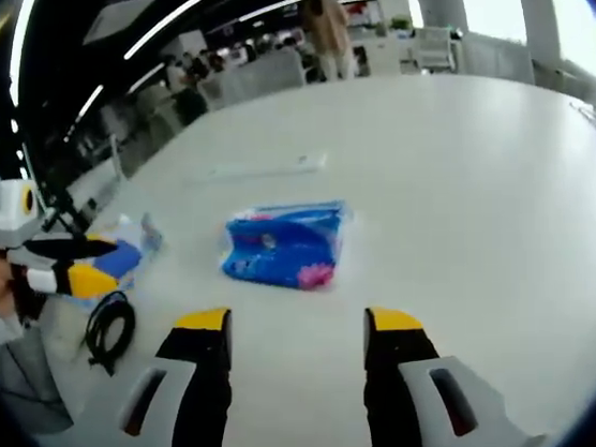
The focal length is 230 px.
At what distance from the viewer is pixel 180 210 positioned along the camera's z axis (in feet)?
1.26

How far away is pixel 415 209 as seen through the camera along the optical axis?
9.34 inches

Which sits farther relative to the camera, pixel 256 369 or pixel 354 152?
pixel 354 152

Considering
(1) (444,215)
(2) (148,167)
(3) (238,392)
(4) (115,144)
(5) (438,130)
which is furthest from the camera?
(4) (115,144)

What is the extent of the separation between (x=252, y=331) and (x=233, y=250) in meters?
0.10

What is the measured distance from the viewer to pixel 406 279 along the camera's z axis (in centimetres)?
18.7

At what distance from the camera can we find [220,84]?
958 mm

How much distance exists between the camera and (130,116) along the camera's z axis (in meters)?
3.29

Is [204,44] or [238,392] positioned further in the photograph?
[204,44]

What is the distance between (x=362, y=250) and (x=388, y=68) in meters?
2.95

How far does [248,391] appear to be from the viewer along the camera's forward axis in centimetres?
15.2

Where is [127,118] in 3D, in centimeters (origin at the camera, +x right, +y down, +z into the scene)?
(-347.1, -206.6, 326.5)

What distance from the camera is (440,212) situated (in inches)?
8.76

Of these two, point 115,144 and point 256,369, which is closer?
point 256,369

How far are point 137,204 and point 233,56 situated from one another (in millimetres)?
3467

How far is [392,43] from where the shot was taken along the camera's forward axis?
1945 millimetres

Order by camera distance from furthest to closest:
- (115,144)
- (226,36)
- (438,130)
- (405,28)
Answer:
1. (226,36)
2. (405,28)
3. (115,144)
4. (438,130)

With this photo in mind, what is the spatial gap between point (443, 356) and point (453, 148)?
1.002ft

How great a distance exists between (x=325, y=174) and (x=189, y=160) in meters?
0.43

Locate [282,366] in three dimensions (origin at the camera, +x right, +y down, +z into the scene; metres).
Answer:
(-0.012, 0.121, 0.164)

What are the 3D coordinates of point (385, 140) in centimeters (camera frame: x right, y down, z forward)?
(15.1, -14.0, 35.2)

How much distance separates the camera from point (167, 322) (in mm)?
221

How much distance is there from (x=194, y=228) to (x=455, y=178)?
38.7 cm
